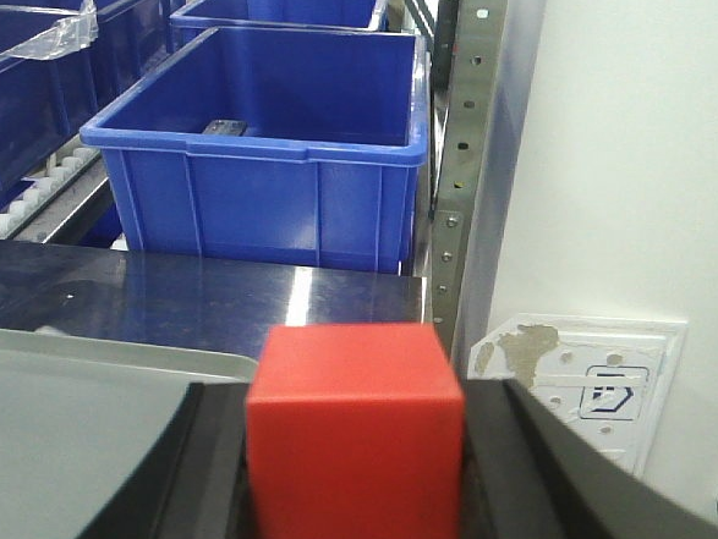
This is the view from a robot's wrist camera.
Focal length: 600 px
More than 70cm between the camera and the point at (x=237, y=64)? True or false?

true

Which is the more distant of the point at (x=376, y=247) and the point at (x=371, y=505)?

the point at (x=376, y=247)

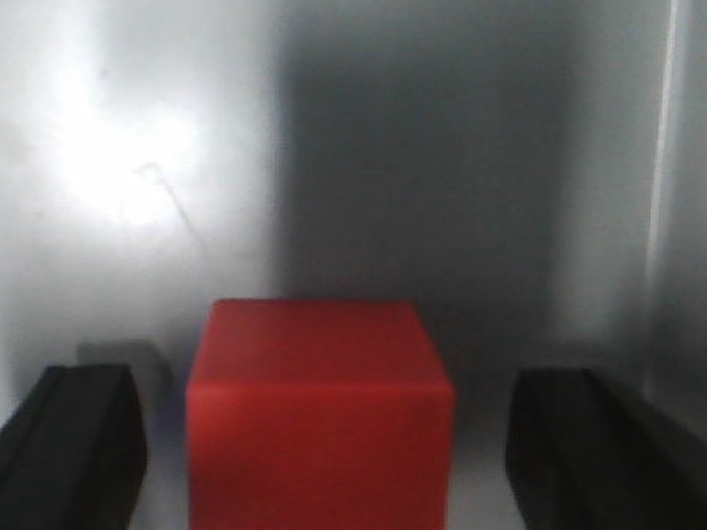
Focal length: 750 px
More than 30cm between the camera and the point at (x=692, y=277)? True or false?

false

